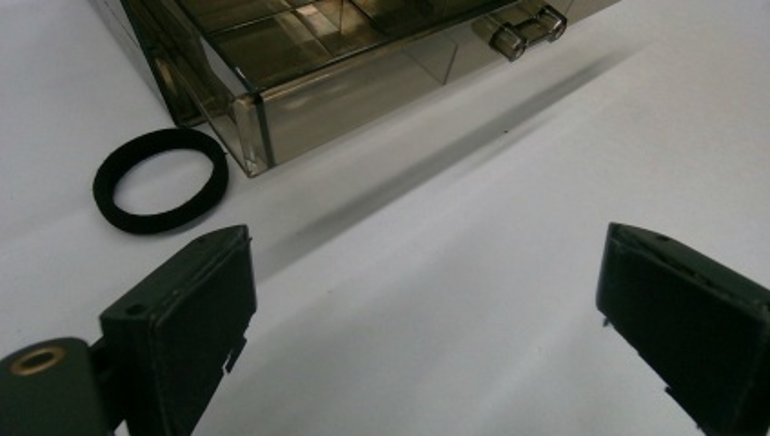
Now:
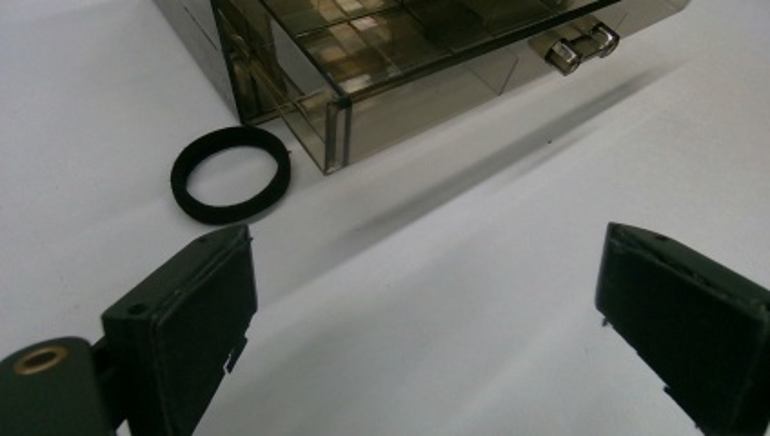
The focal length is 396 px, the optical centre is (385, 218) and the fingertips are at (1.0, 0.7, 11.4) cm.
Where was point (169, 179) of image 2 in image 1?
[91, 189]
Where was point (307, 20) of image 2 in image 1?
[249, 9]
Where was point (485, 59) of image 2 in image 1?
[422, 45]
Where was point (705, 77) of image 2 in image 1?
[665, 60]
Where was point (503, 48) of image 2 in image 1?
[439, 33]
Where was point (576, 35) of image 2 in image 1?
[524, 19]
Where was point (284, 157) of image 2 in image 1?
[221, 159]
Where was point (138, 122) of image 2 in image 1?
[63, 128]
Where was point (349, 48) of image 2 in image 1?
[295, 38]
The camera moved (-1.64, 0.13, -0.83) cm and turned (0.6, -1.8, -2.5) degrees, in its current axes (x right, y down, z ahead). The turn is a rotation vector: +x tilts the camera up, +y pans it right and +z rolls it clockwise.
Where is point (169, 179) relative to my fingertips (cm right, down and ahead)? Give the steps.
Same point in image 1: (91, 189)
Lens distortion: small
Without the rotation = (91, 189) rotated by (-0.6, 1.8, 2.5) degrees = (112, 182)
Parallax in x = 112 - 169 = -57 px
Pixels from centre = 112 - 385 = -273 px
Depth = (focal length * move right - pixels from centre * move ahead) / parallax = (396 * (-1.64) - (-273) * (-0.83)) / (-57) = (-649.44 - 226.59) / (-57) = -876.03 / (-57) = 15.4 cm
Right of the camera = (x - centre x) * depth / focal length = (169 - 385) * 15.4 / 396 = -8.4 cm
Down from the camera = (y - centre y) * depth / focal length = (179 - 218) * 15.4 / 396 = -1.5 cm
From the fingertips = (right, down, depth) - fingertips = (-8.4, -1.5, 15.4) - (1.0, 0.7, 11.4) = (-9.4, -2.2, 4.0) cm
Between the fingers? no
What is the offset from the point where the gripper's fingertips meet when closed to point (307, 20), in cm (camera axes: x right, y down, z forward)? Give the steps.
Same point in image 1: (249, 9)
Lens distortion: small
Without the rotation = (249, 9) rotated by (-0.6, 1.8, 2.5) degrees = (272, 11)
Parallax in x = 272 - 307 = -35 px
Pixels from centre = 272 - 385 = -113 px
Depth = (focal length * move right - pixels from centre * move ahead) / parallax = (396 * (-1.64) - (-113) * (-0.83)) / (-35) = (-649.44 - 93.79) / (-35) = -743.23 / (-35) = 21.2 cm
Right of the camera = (x - centre x) * depth / focal length = (307 - 385) * 21.2 / 396 = -4.2 cm
Down from the camera = (y - centre y) * depth / focal length = (20 - 218) * 21.2 / 396 = -10.6 cm
From the fingertips = (right, down, depth) - fingertips = (-4.2, -10.6, 21.2) - (1.0, 0.7, 11.4) = (-5.2, -11.3, 9.8) cm
Between the fingers? no
